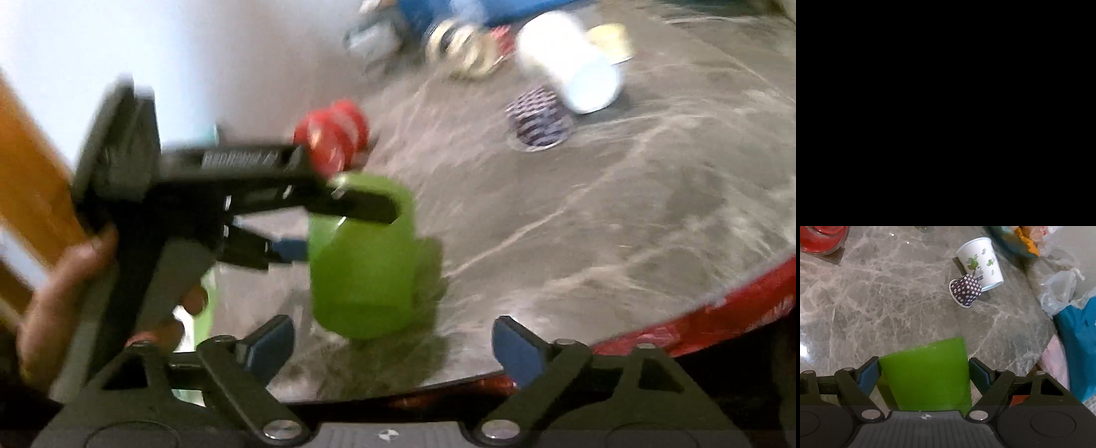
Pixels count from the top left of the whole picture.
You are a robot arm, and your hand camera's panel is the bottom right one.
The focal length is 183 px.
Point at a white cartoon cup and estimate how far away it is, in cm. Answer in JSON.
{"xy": [983, 263], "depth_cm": 26.6}
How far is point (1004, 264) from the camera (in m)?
0.454
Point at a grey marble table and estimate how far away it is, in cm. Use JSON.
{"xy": [875, 282], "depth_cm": 19.8}
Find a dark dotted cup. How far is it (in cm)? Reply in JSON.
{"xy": [964, 291], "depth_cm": 24.8}
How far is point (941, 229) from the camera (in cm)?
33.5
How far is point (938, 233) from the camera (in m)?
0.321
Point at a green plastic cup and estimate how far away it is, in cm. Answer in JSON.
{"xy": [927, 377], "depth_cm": 11.5}
